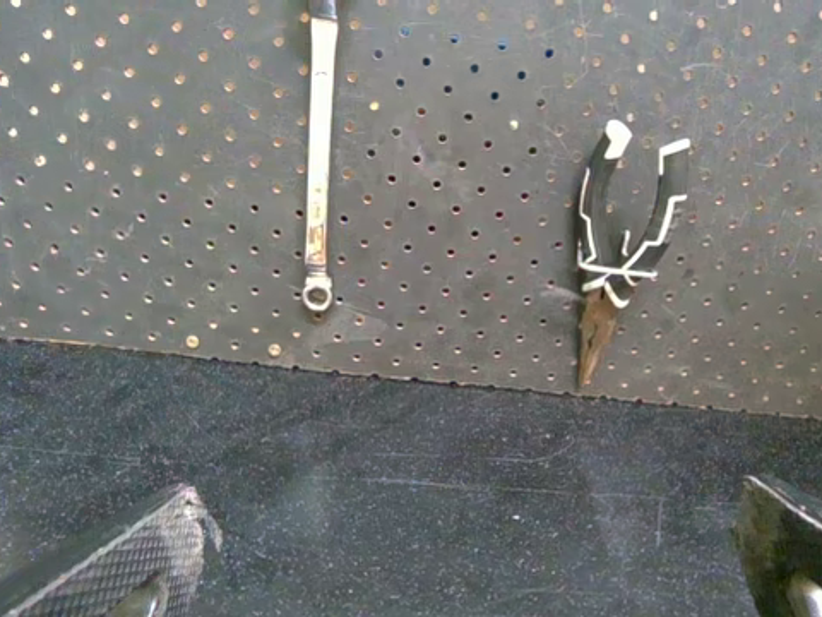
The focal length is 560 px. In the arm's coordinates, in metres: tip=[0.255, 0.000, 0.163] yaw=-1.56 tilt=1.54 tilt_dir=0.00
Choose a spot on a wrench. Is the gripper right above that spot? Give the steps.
Wrench: pixel (319, 155)
Where the gripper would land: below the image
Gap right in the image ≈ -0.091 m
Gap up in the image ≈ 0.245 m
Image right, in the arm's axes = (cos(yaw), sin(yaw)) = (cos(-1.56), sin(-1.56)) = (0.011, -1.000)
Image up, in the arm's axes = (-sin(yaw), cos(yaw)) = (1.000, 0.011)
Move = gap right × image right + gap up × image up = -0.091 × (0.011, -1.000) + 0.245 × (1.000, 0.011) = (0.244, 0.094) m
New position = tip + move = (0.255, 0.000) + (0.244, 0.094) = (0.499, 0.094) m
Distance to move = √(0.244² + 0.094²) = 0.261 m
Lined up (within 0.02 m)? 0.261 ≥ 0.02, so no
